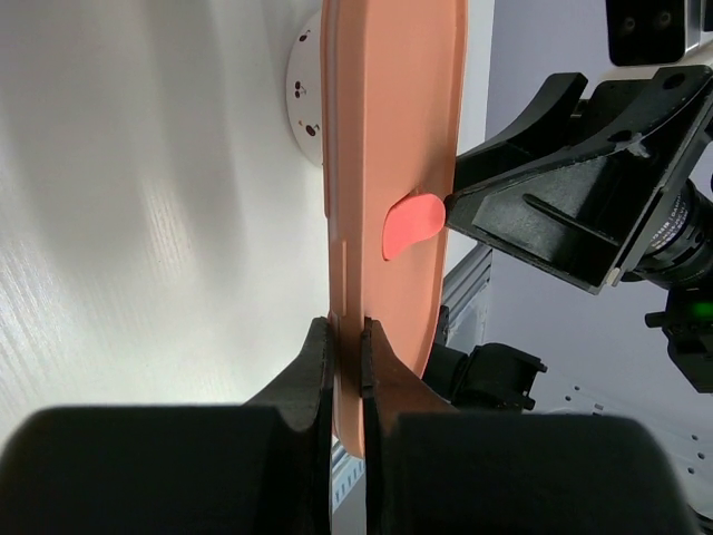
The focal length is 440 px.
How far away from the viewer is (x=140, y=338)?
0.232 metres

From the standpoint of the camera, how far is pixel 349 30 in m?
0.093

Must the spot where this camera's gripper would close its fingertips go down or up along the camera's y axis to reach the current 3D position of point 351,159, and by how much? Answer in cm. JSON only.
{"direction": "up", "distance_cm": 4.6}

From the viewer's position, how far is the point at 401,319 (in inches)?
7.28

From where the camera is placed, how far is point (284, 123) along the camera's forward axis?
0.286 m

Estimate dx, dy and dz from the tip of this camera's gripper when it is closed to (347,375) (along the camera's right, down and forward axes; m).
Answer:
(-0.001, 0.011, -0.022)

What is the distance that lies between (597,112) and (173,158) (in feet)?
0.720

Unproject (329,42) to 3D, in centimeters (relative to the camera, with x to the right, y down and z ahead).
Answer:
(-0.6, -5.1, 9.5)

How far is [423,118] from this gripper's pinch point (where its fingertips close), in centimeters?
7.8

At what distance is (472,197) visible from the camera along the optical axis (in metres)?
0.171

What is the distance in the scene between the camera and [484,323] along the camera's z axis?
33.37 inches

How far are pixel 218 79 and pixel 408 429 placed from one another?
0.247 metres

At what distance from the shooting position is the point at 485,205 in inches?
6.78

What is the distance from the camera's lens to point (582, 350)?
0.759 meters

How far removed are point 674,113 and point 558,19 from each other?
1.691 ft

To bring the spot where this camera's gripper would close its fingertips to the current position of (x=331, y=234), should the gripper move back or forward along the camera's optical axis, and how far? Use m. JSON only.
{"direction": "back", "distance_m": 0.035}

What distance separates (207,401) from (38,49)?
20.8 cm

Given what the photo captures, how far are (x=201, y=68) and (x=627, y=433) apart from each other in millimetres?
250

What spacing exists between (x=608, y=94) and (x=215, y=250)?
0.756 ft

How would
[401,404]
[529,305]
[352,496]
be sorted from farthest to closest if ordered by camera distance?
[529,305] → [352,496] → [401,404]

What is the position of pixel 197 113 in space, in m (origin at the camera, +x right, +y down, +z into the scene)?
(-0.086, -0.085, 0.231)

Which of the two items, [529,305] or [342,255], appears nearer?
[342,255]

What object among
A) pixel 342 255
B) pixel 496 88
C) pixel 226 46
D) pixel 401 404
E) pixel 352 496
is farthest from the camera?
pixel 496 88

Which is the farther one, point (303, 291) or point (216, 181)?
point (303, 291)

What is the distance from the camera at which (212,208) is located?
0.253 m

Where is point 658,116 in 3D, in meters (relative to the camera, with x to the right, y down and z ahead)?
(0.121, -0.062, 0.173)

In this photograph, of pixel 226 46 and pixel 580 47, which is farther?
pixel 580 47
